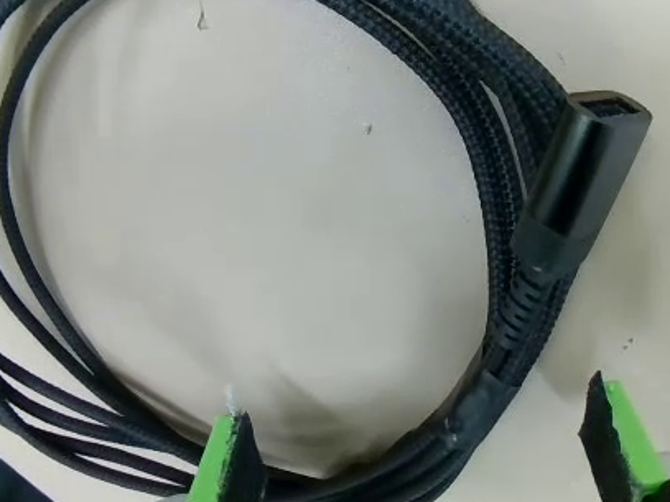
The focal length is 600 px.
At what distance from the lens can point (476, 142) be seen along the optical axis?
0.12m

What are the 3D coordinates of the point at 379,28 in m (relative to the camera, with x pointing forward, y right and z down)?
(0.109, 0.008, -0.043)

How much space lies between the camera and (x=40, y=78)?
0.441 ft

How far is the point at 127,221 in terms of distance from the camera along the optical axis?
0.15m

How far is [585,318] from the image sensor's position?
13.5 centimetres

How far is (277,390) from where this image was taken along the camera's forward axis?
0.540 feet

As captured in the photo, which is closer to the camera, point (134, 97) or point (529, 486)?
point (134, 97)

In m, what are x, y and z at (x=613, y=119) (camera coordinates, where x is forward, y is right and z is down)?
(0.084, 0.043, -0.021)

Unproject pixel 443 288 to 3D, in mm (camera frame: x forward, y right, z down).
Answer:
(139, 26, 9)

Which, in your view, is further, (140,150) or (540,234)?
(140,150)

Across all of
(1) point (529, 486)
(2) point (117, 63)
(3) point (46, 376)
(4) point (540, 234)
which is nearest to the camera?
(4) point (540, 234)

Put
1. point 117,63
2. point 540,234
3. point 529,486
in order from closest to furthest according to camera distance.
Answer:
point 540,234, point 117,63, point 529,486

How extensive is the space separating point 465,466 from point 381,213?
73 millimetres

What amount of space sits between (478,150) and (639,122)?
3.8 centimetres

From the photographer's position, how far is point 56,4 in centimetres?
12.4

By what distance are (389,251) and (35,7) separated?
0.344 feet

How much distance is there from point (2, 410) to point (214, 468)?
7.3 centimetres

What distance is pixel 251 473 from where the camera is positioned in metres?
0.13

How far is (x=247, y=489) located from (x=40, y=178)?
98 mm

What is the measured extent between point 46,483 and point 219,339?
13.2 cm

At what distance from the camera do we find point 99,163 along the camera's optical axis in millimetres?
142

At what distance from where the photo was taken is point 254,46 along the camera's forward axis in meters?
0.12
